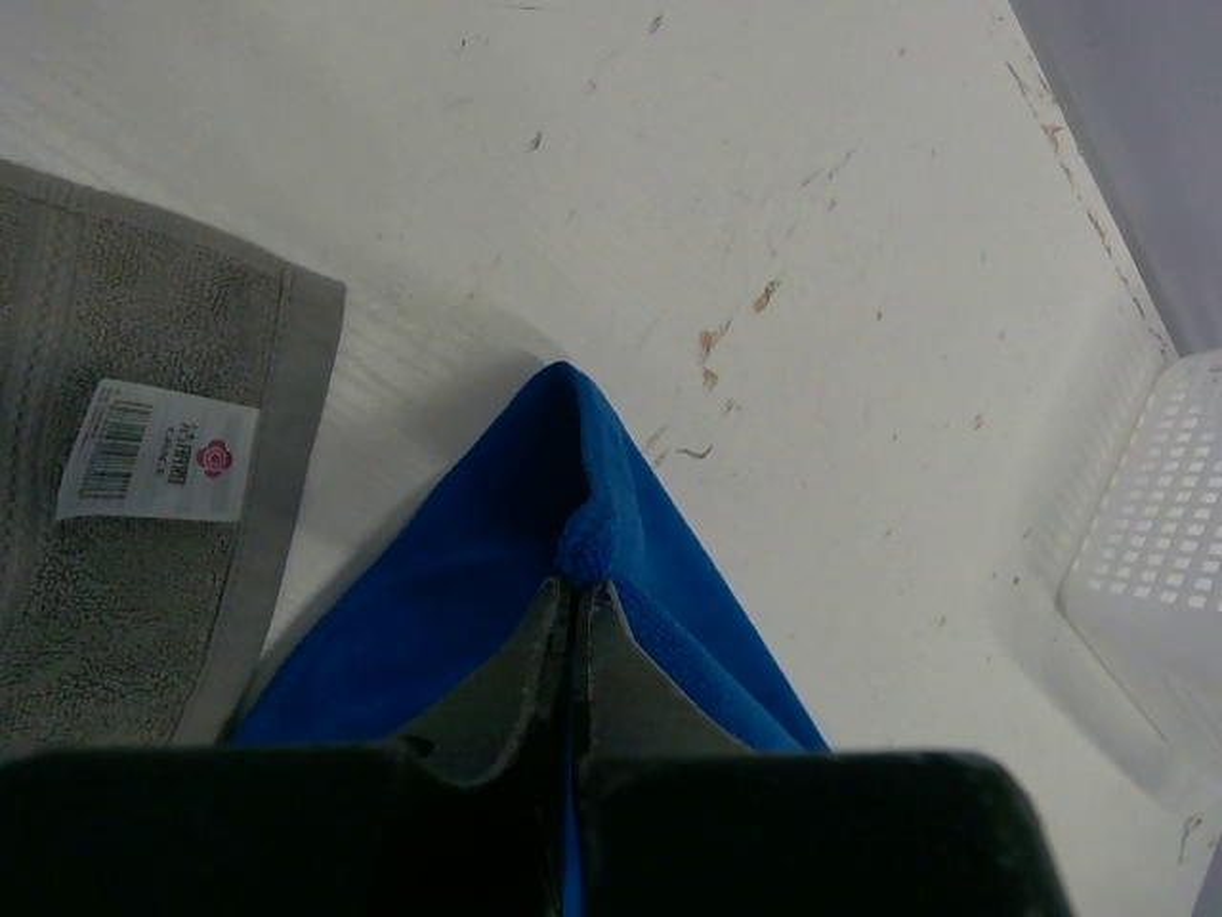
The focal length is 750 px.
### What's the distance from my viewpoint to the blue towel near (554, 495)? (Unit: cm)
22.8 centimeters

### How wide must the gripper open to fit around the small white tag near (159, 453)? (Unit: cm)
3.0 centimeters

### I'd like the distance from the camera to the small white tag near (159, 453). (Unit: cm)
16.9 centimeters

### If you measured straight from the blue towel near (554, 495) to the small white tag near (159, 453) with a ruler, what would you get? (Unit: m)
0.104 meters

